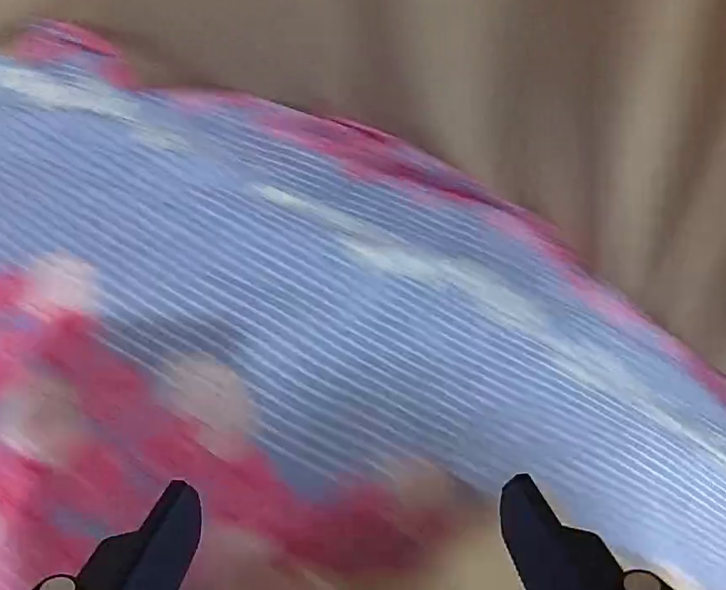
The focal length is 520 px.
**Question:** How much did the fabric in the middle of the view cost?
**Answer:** Can't tell from the photo.

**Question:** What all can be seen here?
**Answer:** A striped blue cloth with pink and cream patches, a draped beige-brown fabric behind it, and two dark gripper tips at the bottom.

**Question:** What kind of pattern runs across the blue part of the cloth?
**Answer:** Thin, pale parallel stripes.

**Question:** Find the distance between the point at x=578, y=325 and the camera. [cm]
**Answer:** Somewhere near 34.5 cm.

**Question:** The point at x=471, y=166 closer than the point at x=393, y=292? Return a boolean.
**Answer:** false

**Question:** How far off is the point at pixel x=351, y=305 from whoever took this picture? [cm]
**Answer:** The point at pixel x=351, y=305 sits about 27.6 cm away.

